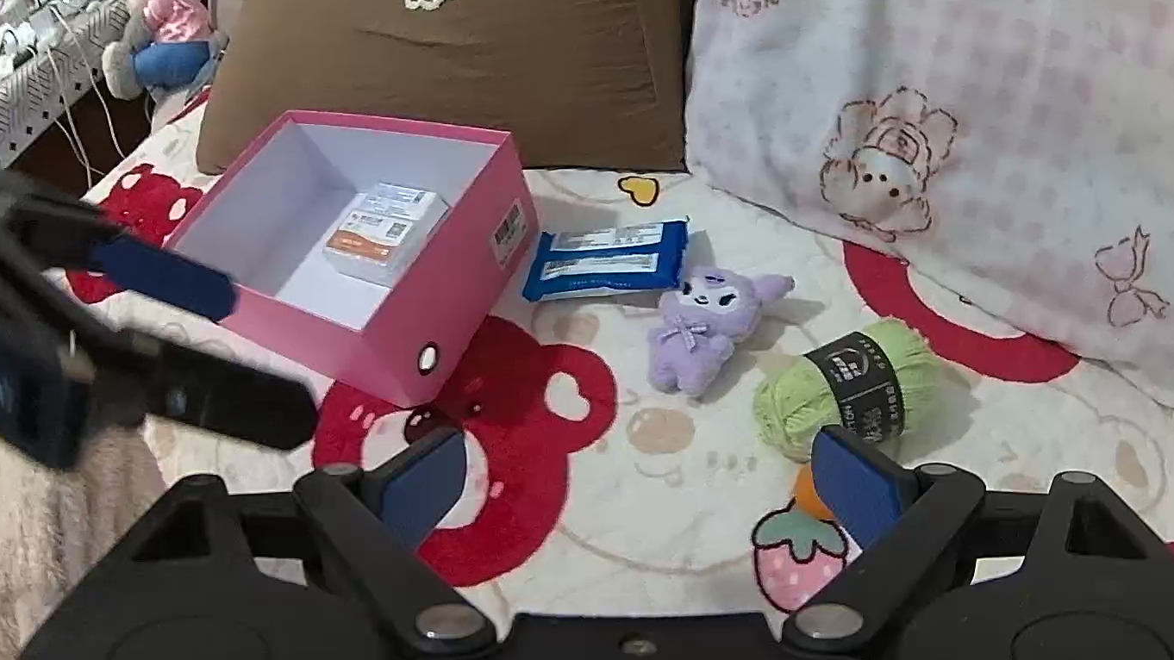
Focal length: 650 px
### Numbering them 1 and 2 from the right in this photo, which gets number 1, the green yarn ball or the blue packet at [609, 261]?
The green yarn ball.

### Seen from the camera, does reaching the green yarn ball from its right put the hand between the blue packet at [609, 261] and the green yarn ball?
No.

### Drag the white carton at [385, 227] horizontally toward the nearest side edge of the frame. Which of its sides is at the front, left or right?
Left.

